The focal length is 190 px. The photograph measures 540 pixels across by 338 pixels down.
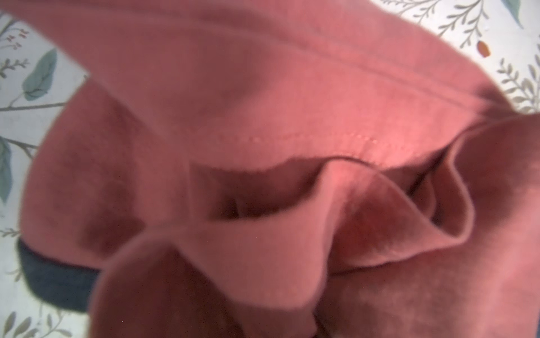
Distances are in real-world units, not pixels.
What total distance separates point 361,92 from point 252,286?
0.199 feet

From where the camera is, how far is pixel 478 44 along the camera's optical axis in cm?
11.0

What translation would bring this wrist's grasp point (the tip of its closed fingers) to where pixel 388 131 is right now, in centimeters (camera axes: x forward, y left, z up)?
(-3.8, -3.6, 6.1)

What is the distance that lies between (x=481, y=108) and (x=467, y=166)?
17mm

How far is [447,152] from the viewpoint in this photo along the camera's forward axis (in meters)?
0.06

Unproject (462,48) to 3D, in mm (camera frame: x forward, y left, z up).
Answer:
(110, -112, 66)

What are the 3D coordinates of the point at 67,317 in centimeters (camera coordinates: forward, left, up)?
(10.9, 11.6, -8.0)

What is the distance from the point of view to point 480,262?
0.06m

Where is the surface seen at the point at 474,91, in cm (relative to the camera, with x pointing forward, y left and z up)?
(5.8, -6.3, 2.2)

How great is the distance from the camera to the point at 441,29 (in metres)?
0.11

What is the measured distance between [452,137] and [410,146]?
0.01 metres

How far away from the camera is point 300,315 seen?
6.2 centimetres

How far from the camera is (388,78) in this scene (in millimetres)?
52

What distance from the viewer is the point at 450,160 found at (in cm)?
5.9

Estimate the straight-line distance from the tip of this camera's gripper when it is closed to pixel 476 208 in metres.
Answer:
0.08

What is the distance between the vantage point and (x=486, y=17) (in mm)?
110

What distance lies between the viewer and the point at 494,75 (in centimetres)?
11.0
